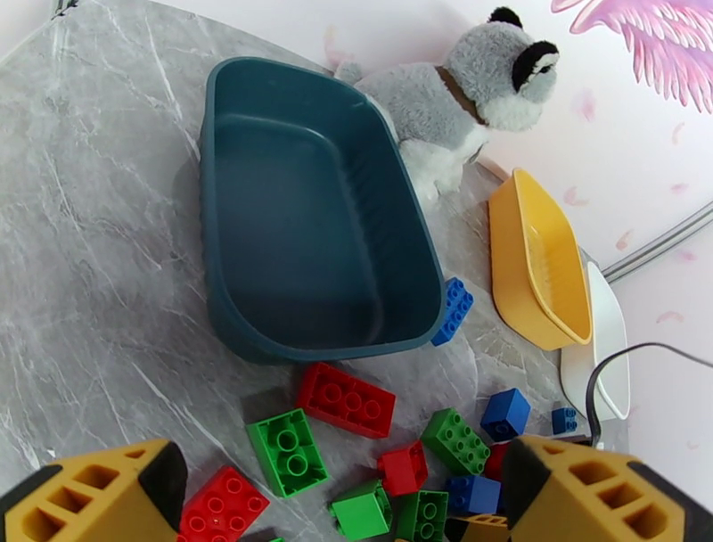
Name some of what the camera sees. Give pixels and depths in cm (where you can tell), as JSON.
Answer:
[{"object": "tilted blue brick", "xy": [454, 310]}, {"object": "dark teal tub", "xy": [209, 179], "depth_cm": 19.4}]

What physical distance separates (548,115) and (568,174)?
0.136 meters

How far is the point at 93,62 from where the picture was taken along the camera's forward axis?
0.810 ft

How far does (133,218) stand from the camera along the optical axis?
0.736 feet

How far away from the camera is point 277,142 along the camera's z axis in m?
0.320

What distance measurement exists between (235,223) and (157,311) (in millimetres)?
89

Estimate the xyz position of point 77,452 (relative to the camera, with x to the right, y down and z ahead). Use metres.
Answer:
(-0.150, 0.096, 0.148)

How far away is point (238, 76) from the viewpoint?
0.266 meters

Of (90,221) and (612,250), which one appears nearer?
(90,221)

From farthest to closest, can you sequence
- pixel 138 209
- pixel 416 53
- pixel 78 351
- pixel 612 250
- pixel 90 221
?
pixel 612 250 → pixel 416 53 → pixel 138 209 → pixel 90 221 → pixel 78 351

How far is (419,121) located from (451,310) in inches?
6.90

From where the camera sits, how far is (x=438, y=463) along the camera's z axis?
0.274m

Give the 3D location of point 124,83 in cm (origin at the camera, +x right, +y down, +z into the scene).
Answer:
(-20.4, -18.0, 25.9)

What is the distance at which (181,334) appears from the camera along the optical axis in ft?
0.704

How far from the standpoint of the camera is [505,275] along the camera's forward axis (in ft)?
1.278

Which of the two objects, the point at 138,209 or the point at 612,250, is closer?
the point at 138,209

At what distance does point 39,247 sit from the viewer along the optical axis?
177mm

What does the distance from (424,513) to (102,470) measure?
0.752 ft
